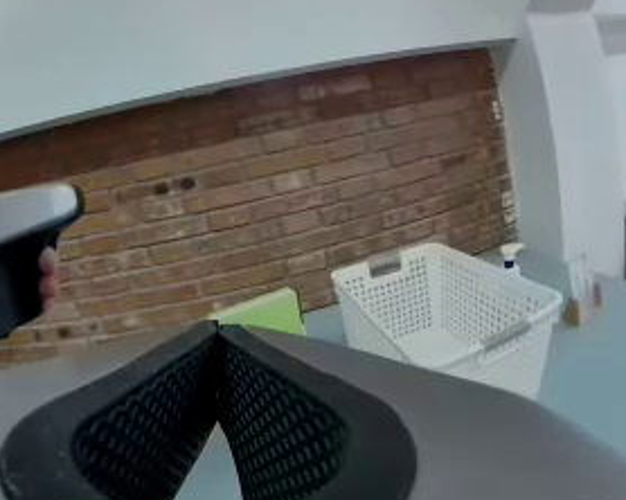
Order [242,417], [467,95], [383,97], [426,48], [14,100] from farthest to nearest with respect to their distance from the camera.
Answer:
1. [467,95]
2. [383,97]
3. [426,48]
4. [14,100]
5. [242,417]

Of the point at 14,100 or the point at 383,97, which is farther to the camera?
the point at 383,97

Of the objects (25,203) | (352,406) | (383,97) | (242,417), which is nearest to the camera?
(352,406)

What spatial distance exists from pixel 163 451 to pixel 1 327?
0.645 feet

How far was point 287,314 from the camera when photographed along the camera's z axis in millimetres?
620

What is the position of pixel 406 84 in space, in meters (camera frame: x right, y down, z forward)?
(0.306, -0.483, 0.974)

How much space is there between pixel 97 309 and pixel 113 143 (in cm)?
48.5

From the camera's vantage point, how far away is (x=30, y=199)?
15.6cm

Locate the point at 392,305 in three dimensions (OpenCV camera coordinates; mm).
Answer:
(178, 124, 802)

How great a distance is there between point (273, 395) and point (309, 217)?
898 millimetres

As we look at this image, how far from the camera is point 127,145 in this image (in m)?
0.768

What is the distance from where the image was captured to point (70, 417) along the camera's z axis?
0.181ft

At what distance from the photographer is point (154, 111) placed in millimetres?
766

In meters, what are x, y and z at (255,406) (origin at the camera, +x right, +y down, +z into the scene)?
(-0.014, 0.045, 0.097)

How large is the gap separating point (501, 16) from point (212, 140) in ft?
3.145

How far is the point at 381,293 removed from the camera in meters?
0.787

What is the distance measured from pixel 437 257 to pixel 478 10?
0.730 m

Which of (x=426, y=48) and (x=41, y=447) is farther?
(x=426, y=48)

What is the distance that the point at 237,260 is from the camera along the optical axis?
94.6 centimetres

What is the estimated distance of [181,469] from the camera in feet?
0.323

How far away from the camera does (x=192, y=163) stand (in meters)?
0.837

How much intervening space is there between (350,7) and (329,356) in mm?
892

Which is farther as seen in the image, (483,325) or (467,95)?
(467,95)
